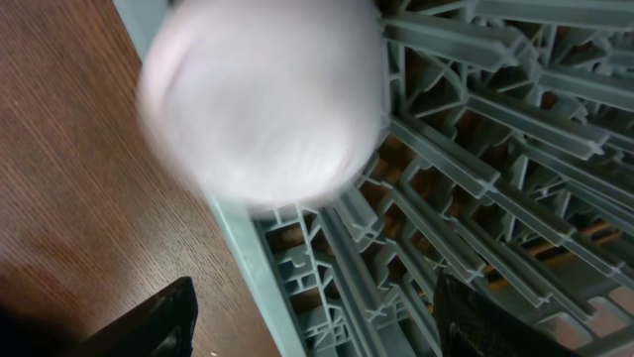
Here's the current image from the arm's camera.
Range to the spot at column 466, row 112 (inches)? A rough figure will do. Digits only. 9
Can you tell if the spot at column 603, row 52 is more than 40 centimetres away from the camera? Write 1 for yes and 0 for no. 0
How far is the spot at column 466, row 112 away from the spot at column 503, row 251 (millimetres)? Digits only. 98
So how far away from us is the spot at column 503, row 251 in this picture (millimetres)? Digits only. 219
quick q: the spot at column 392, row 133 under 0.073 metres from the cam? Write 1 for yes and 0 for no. 0
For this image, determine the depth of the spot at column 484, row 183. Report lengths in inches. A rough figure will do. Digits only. 5
